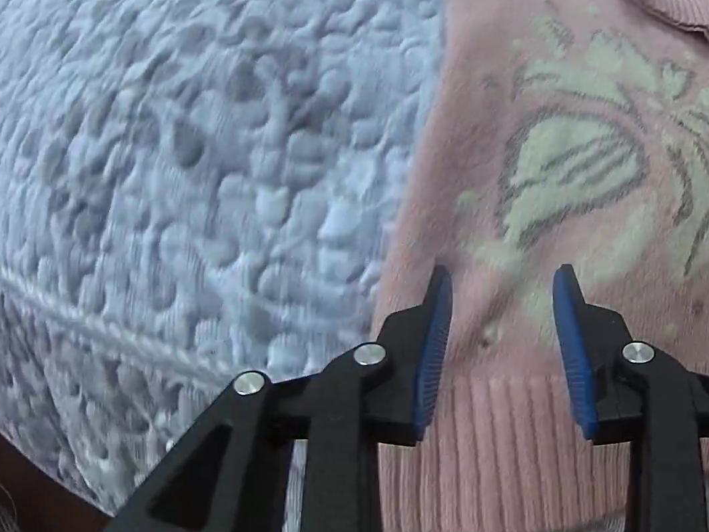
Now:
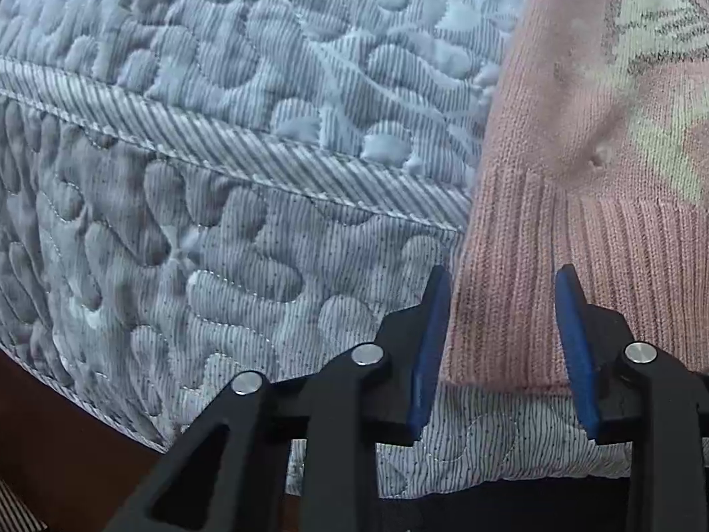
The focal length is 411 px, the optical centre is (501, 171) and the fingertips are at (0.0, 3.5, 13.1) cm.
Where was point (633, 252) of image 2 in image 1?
[522, 431]
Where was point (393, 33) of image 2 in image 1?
[277, 253]
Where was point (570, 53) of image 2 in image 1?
[454, 236]
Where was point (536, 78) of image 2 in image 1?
[411, 281]
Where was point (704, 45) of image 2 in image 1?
[619, 182]
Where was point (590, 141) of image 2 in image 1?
[476, 327]
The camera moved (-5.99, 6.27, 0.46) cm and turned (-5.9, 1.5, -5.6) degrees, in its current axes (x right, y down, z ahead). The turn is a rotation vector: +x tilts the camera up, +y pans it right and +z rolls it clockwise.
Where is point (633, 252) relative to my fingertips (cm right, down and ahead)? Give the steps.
Match in image 1: (522, 431)
Lens distortion: noticeable, but triangulation still works here
Corrected for the turn = (522, 431) rotated by (5.9, -1.5, 5.6) degrees = (488, 375)
Parallax in x = 488 - 633 = -145 px
Pixels from centre = 488 - 501 = -13 px
Depth = (focal length * move right - pixels from centre * move ahead) / parallax = (411 * (-5.99) - (-13) * 0.46) / (-145) = (-2461.89 - (-5.98)) / (-145) = -2455.91 / (-145) = 16.9 cm
Right of the camera ≈ 5.7 cm
Down from the camera ≈ 3.5 cm
From the fingertips = (right, down, depth) - fingertips = (5.7, 3.5, 16.9) - (0.0, 3.5, 13.1) = (5.7, 0.0, 3.8) cm
Between the fingers? no
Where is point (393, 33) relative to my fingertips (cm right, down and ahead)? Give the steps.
Match in image 1: (277, 253)
Lens distortion: too large to triangulate
Depth by eye ≈ 14.9 cm
Right of the camera ≈ -4.2 cm
Down from the camera ≈ -5.3 cm
From the fingertips = (right, down, depth) - fingertips = (-4.2, -5.3, 14.9) - (0.0, 3.5, 13.1) = (-4.2, -8.8, 1.8) cm
Between the fingers? no
